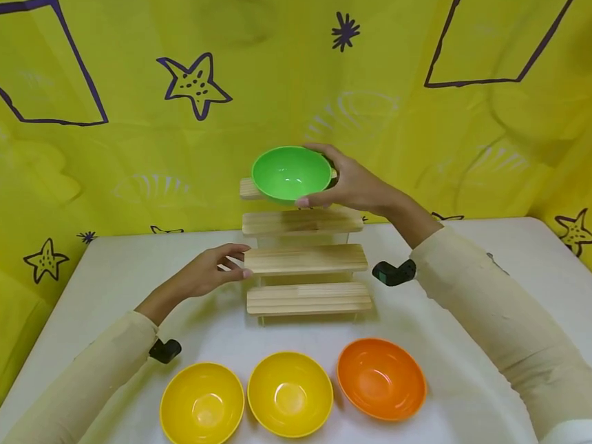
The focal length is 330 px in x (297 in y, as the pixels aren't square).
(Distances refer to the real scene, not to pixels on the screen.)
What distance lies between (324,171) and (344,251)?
163 millimetres

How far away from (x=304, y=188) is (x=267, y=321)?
0.26m

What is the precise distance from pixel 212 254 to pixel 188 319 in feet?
0.55

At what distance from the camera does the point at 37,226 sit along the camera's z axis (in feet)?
1.91

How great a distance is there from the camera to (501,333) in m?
0.36

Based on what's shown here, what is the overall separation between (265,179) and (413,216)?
8.19 inches

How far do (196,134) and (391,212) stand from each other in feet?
1.06

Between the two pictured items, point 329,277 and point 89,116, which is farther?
point 329,277

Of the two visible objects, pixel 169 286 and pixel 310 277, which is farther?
pixel 310 277

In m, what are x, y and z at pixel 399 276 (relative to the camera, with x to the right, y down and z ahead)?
(0.128, 0.076, 0.432)

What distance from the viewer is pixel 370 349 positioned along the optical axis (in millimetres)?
494

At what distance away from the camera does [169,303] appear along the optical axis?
44.7 cm

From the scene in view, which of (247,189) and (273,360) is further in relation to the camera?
(247,189)

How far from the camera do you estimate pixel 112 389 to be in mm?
368

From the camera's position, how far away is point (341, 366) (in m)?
0.48

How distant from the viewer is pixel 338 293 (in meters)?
0.54

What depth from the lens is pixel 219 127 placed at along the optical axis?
505 mm

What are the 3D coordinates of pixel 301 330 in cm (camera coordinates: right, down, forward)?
(0.8, 20.2, 55.4)

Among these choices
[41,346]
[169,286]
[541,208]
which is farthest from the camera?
[541,208]

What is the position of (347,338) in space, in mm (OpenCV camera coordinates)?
(80, 208, 543)

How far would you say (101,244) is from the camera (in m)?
0.69

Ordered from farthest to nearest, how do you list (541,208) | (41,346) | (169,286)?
1. (541,208)
2. (41,346)
3. (169,286)

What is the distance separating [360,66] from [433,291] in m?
0.34
